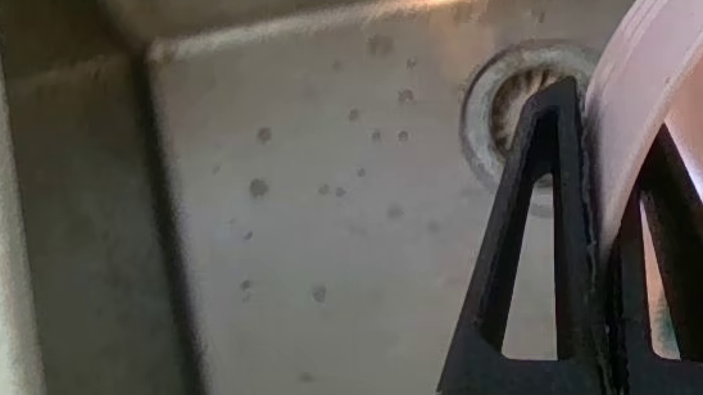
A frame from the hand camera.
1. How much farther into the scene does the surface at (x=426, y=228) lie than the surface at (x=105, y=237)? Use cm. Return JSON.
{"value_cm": 11.1}
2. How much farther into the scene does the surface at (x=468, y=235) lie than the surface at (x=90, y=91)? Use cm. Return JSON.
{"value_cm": 7.5}
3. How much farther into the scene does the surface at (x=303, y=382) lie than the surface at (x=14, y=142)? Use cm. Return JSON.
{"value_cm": 16.9}
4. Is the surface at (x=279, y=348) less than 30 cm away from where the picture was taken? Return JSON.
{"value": false}
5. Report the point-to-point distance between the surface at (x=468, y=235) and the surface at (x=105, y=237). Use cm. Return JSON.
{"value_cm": 20.9}
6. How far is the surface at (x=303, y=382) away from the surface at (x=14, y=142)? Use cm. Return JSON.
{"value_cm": 22.8}
